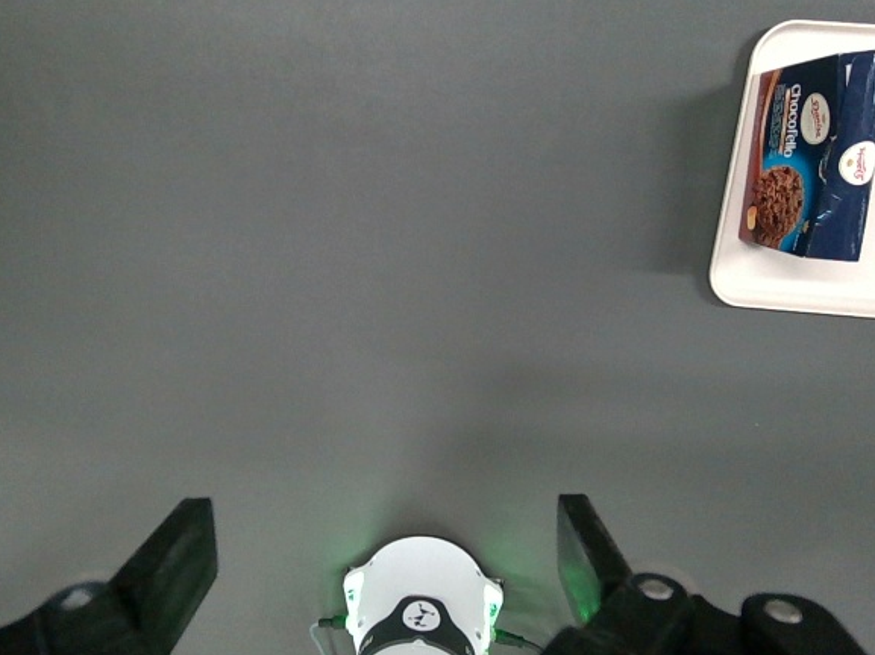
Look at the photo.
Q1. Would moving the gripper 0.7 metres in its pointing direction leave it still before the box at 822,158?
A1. no

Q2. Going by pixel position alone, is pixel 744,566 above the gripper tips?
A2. no

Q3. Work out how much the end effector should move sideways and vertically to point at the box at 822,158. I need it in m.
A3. 0.305 metres right, 0.116 metres up

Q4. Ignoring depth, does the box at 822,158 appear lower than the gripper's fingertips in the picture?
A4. no

